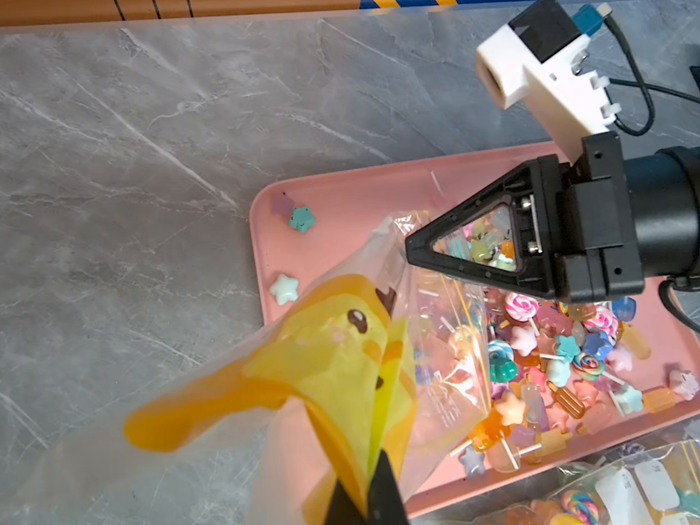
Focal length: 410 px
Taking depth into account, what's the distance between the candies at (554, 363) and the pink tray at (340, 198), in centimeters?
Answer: My estimate is 23.3 cm.
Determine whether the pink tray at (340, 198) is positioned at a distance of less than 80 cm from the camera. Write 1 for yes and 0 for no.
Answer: 1
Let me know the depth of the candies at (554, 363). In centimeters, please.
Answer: Its depth is about 34.4 cm.
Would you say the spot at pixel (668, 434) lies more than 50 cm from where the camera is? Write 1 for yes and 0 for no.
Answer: 0
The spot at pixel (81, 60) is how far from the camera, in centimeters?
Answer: 40.5 cm, roughly.
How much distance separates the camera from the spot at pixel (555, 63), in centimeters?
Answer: The spot at pixel (555, 63) sits about 19.7 cm away.
